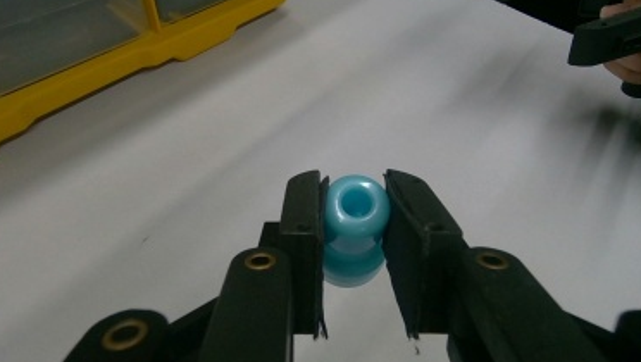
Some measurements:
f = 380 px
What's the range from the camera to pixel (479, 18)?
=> 0.395 m or so.
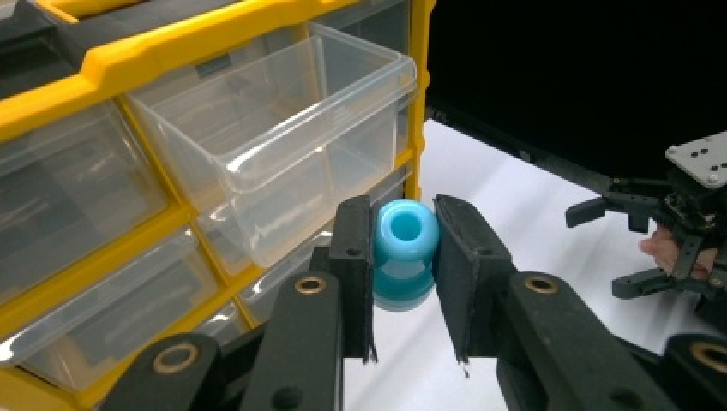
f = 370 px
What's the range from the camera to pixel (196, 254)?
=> 0.269 m or so.
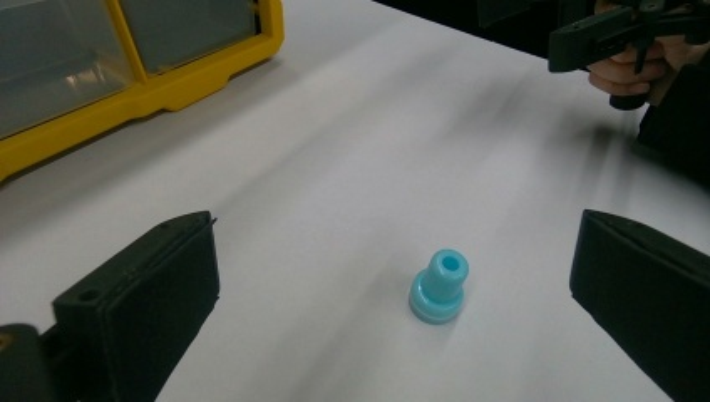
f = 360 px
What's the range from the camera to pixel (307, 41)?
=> 0.386 m or so.
